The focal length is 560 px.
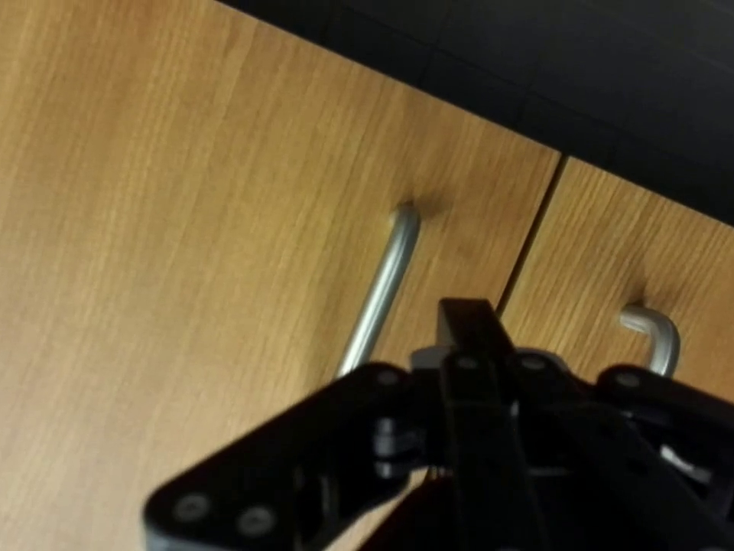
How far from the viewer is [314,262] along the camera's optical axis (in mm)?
225

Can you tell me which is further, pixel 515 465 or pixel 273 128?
pixel 273 128

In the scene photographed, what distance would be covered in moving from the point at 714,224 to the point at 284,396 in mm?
193

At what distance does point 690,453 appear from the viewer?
10.6 cm

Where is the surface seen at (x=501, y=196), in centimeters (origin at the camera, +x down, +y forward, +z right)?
(-3.2, 22.9, 5.5)

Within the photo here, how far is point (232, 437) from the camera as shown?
0.228 m

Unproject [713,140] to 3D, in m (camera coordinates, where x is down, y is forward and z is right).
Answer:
(-0.136, 0.565, 0.349)

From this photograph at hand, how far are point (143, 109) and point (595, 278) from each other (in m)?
0.194

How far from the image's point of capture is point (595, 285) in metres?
0.233

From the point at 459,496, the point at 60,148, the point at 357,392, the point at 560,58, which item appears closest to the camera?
the point at 459,496

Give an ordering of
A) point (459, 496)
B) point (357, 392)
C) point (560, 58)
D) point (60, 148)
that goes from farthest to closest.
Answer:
point (560, 58) > point (60, 148) > point (357, 392) > point (459, 496)

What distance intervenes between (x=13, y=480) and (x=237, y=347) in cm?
10.3

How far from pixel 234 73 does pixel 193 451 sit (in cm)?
15.1

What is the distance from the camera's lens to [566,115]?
1.808 feet

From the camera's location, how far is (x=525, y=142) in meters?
0.228

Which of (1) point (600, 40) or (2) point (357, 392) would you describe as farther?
(1) point (600, 40)

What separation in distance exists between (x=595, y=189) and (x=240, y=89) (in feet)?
0.488

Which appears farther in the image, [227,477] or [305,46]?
[305,46]

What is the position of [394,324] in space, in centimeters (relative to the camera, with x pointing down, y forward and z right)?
(2.0, 22.9, 1.1)

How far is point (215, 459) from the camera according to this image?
94 mm

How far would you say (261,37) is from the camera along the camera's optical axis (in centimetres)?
21.8

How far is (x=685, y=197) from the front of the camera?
56.8 centimetres

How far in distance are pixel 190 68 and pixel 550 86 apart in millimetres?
426
